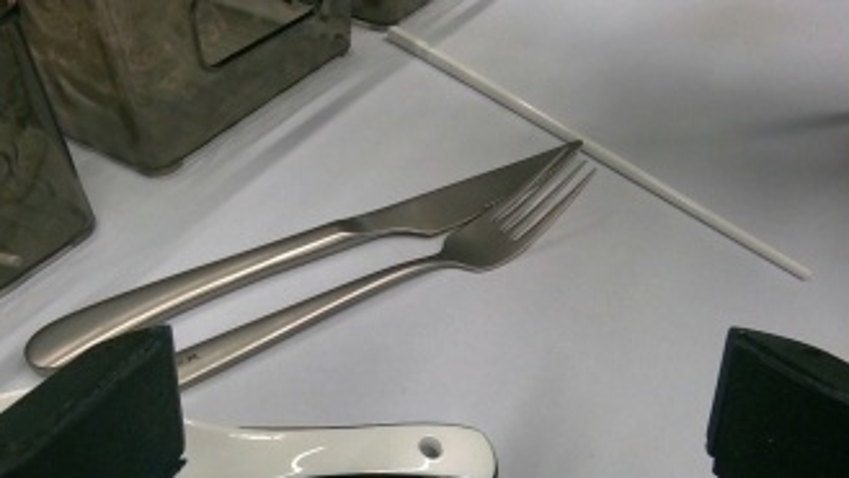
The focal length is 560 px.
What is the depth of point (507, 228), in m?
0.22
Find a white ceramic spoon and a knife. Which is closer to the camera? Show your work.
White ceramic spoon: at (243, 461), depth ≈ 14.9 cm
Knife: at (429, 213), depth ≈ 22.0 cm
Depths: 14.9 < 22.0
Answer: white ceramic spoon
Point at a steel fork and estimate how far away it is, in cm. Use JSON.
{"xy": [491, 239], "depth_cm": 21.5}
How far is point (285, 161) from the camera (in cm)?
24.2
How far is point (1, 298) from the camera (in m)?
0.18
